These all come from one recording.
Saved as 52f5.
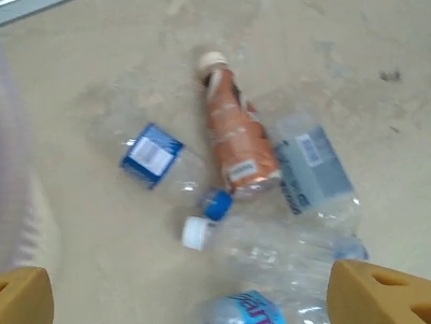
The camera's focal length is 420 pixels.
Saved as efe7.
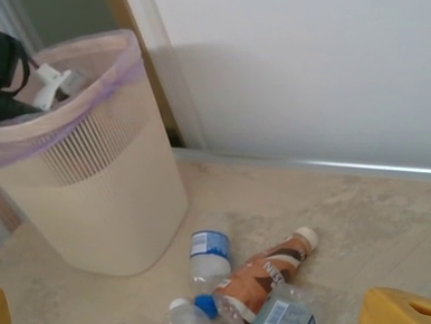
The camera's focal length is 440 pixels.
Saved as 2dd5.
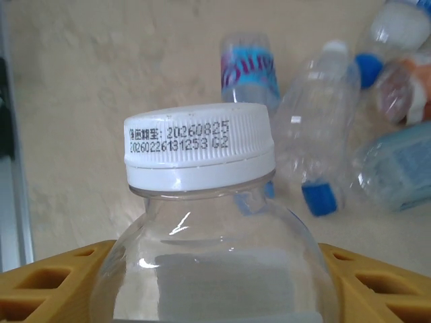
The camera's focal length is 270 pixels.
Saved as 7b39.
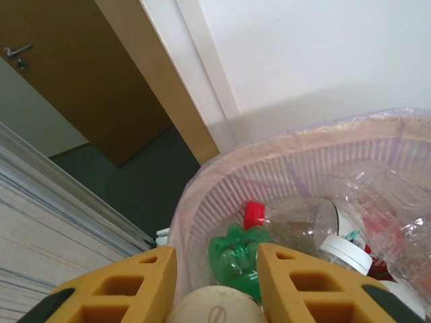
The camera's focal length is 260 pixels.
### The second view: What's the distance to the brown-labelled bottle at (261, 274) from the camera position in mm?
That's 539 millimeters.

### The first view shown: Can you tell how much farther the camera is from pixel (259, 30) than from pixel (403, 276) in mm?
440 millimeters.

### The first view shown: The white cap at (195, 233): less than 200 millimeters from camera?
Nope

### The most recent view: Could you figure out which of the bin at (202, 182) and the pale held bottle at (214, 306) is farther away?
The bin is the farther one.

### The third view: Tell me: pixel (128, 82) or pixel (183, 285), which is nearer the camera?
Pixel (183, 285) is closer.

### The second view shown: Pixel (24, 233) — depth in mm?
Approximately 847 millimeters.

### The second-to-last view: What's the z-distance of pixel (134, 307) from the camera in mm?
Somewhere near 66 millimeters.

